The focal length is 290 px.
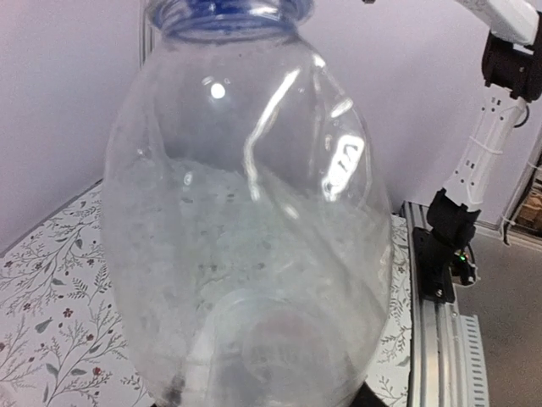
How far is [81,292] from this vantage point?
0.365 meters

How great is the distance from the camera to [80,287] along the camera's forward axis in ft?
1.226

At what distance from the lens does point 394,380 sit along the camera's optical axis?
29.8cm

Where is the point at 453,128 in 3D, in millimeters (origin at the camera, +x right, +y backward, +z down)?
(423, -554, -163)

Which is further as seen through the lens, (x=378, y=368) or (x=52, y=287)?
(x=52, y=287)

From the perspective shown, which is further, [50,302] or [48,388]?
[50,302]

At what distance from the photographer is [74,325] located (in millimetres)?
316

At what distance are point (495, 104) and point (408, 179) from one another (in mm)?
354

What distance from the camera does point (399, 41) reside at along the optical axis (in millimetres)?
494

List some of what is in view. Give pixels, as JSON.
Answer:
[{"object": "Pepsi bottle", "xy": [246, 237]}]

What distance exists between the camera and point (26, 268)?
0.376m

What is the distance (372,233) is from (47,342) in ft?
1.780

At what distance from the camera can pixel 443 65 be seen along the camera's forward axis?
1.608 ft

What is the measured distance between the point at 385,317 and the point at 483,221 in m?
0.465

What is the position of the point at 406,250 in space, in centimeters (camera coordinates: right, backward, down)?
(27.0, -51.8, 9.9)

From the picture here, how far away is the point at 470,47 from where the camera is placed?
0.448 meters

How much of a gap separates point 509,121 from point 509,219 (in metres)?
0.430
